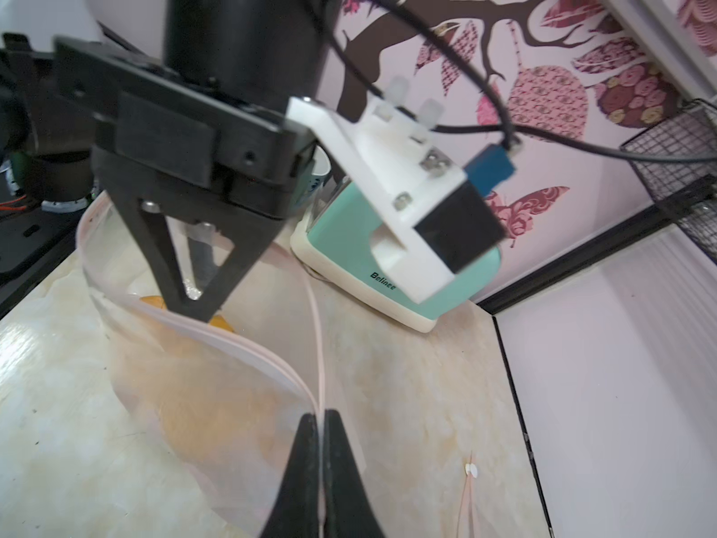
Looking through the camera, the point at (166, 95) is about 7.2 centimetres away.
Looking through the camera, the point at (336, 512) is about 6.1 centimetres away.
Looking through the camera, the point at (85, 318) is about 24.3 centimetres away.
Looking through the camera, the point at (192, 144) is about 7.8 centimetres away.
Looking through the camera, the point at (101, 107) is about 7.3 centimetres away.
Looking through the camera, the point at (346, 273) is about 44.0 centimetres away.
